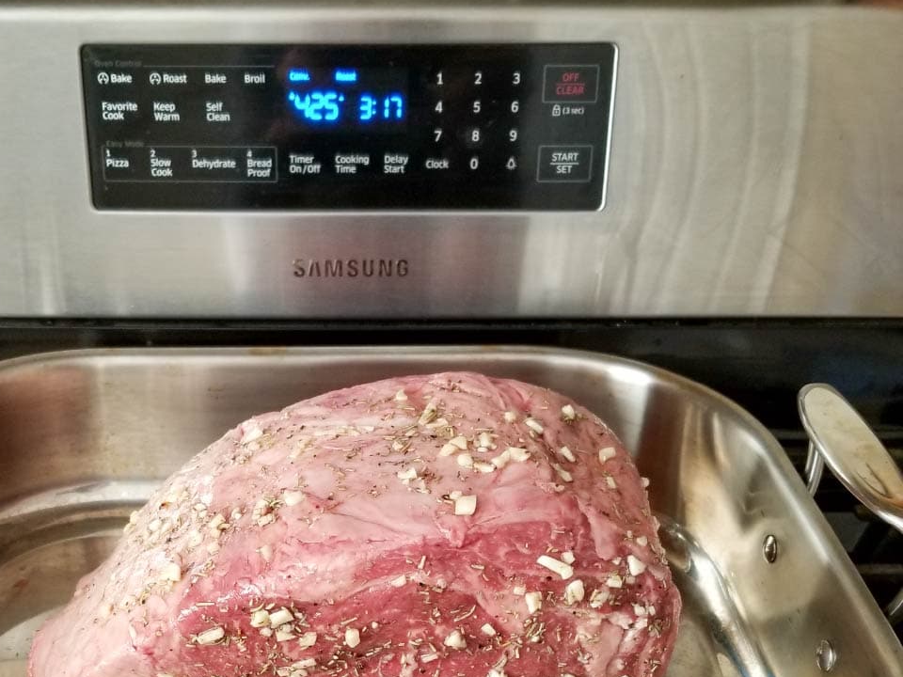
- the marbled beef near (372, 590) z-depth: 27.7 in.
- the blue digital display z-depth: 31.8 in.
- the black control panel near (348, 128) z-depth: 32.0 in.
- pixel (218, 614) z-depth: 28.0 in.
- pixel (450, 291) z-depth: 33.7 in.
